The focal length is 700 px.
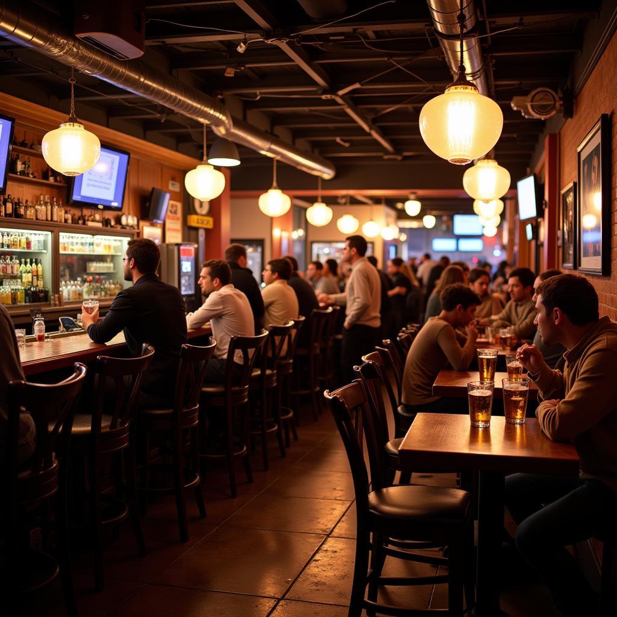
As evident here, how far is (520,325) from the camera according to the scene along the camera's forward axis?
19.9 feet

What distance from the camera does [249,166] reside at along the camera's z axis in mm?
13047

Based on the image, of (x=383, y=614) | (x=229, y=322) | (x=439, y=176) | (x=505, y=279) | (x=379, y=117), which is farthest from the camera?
(x=505, y=279)

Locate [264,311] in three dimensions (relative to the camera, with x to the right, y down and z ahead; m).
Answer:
(-0.41, 0.03, 6.57)

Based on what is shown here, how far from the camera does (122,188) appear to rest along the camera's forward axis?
8.51m

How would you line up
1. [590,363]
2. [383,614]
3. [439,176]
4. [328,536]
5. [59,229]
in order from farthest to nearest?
[439,176], [59,229], [328,536], [383,614], [590,363]

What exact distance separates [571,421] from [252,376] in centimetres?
310

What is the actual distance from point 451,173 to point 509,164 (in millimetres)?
1183

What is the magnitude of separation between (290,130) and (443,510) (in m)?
8.83

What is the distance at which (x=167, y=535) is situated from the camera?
3760 millimetres

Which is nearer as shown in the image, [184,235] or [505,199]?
[184,235]

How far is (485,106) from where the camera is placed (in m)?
3.62

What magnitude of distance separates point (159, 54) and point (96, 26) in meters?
2.18

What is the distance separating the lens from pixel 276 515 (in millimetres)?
4094

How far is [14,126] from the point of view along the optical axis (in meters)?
6.39

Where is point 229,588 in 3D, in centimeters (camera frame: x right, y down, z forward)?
(-36, 126, 312)

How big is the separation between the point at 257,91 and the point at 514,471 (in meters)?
5.79

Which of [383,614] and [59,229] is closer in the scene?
[383,614]

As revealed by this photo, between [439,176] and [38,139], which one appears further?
[439,176]

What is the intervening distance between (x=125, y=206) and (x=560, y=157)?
5.32 m

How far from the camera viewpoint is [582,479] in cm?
242

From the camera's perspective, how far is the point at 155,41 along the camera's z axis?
5.41 meters

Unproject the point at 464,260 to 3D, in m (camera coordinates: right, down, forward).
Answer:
(6.86, -2.11, 30.66)
